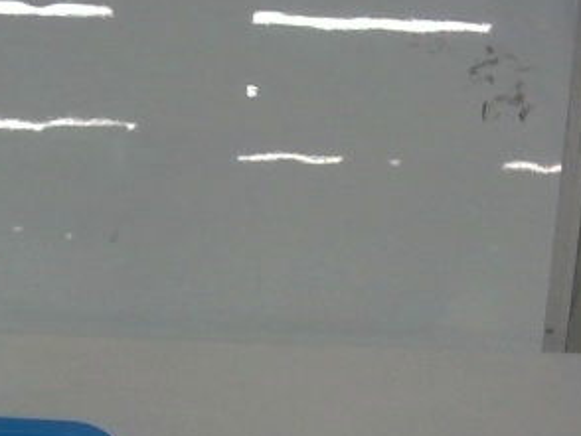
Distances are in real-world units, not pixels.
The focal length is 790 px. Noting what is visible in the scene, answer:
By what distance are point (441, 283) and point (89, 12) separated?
346mm

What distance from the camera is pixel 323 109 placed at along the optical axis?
0.63 meters

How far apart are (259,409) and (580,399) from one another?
0.24 m

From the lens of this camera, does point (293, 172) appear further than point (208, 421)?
Yes

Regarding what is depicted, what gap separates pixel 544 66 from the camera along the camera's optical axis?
25.67 inches

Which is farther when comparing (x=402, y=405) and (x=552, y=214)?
(x=552, y=214)

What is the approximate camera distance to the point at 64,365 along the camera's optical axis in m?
0.57

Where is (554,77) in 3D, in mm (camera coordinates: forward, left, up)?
(654, -201, 106)

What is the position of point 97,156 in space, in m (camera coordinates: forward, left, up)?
(0.615, 0.149, 0.047)

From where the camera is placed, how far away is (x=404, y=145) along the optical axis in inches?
25.33

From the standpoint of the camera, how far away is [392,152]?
2.110 feet

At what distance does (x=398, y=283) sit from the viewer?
65.7 centimetres

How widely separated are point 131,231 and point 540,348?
349mm

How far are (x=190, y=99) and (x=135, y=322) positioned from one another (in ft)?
0.60

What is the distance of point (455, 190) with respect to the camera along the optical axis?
2.144 ft

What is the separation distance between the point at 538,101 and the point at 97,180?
34.8 cm

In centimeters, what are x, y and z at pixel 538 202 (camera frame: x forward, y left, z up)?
(66.3, -19.6, 1.1)

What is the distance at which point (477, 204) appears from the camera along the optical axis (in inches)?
25.87

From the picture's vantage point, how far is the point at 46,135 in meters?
0.61

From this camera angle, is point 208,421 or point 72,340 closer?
point 208,421

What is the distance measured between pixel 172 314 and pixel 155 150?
13.2 cm
